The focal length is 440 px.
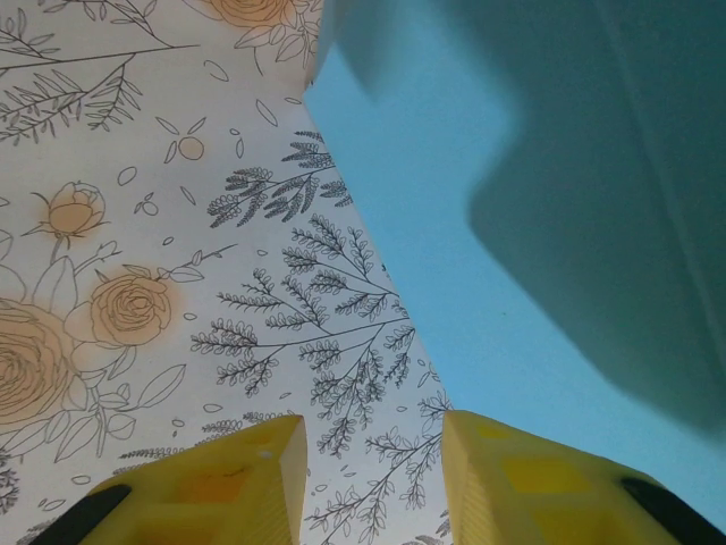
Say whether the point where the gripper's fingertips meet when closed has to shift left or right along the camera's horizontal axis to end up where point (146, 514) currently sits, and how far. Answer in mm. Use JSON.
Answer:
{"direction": "left", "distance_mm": 31}

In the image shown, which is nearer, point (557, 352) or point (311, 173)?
point (557, 352)

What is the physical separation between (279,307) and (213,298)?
0.027 m

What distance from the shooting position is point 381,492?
205 mm

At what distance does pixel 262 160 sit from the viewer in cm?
18.5

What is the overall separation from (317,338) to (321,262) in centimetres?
3.3

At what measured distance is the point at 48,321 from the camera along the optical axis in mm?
150

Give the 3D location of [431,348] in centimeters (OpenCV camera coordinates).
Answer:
(3.1, 3.5, 20.9)

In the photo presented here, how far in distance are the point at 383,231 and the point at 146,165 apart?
0.316ft

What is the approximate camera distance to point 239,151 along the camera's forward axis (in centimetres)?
18.1

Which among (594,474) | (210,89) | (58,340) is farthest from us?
(210,89)

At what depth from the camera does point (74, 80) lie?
155mm

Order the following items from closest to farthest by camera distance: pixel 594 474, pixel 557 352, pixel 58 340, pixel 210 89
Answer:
pixel 594 474 < pixel 557 352 < pixel 58 340 < pixel 210 89

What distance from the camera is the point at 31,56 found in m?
0.150

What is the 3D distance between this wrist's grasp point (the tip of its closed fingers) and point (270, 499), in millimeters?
33

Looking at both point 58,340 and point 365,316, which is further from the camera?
point 365,316

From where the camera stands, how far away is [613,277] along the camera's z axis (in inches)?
3.63

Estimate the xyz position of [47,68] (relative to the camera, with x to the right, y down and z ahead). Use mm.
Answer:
(-111, -71, 152)

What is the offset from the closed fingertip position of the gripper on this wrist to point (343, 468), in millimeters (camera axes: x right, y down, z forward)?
(-12, 53, 103)

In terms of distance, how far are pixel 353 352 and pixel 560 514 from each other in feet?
0.482

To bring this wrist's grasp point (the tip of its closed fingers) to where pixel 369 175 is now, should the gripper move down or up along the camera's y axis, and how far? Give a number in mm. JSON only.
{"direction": "up", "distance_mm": 73}

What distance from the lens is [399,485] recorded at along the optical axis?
210mm

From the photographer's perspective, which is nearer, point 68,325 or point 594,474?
point 594,474

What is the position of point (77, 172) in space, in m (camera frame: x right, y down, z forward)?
(-0.102, -0.036, 0.155)

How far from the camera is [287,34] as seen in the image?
0.628ft

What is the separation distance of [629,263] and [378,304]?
130 millimetres
